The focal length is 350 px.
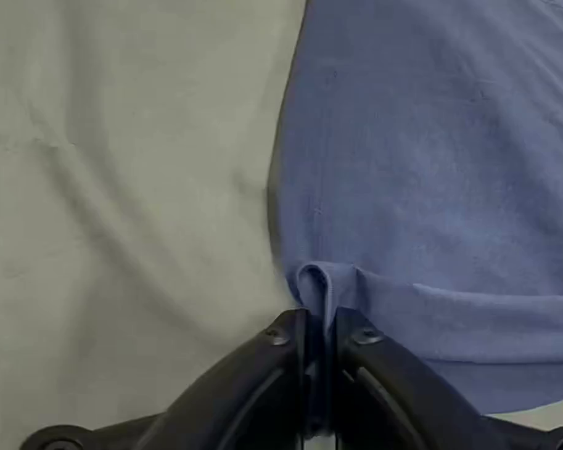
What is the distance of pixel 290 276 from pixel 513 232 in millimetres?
121

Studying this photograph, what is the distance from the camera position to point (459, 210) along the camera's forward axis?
0.165m

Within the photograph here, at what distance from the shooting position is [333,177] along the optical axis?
6.59 inches

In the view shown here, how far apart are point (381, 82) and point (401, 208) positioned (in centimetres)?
7.5

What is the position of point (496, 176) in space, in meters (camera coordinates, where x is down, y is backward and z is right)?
(-0.023, -0.169, 0.119)

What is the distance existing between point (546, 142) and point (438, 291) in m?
0.122

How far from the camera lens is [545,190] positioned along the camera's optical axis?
0.164 m

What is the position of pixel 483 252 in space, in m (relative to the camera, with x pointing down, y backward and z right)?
(0.017, -0.159, 0.101)

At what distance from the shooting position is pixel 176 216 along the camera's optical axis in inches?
6.15

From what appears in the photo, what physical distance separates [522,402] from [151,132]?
0.791 ft

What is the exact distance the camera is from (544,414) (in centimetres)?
14.4

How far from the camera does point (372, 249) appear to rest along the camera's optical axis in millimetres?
157

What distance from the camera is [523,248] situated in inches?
6.27

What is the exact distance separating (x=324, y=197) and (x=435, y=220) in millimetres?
57

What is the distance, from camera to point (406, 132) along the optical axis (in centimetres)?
17.5

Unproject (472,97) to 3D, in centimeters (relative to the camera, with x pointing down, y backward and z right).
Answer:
(-7.3, -17.7, 11.4)

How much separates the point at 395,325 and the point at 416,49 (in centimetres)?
16.2

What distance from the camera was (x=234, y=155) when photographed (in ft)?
0.542
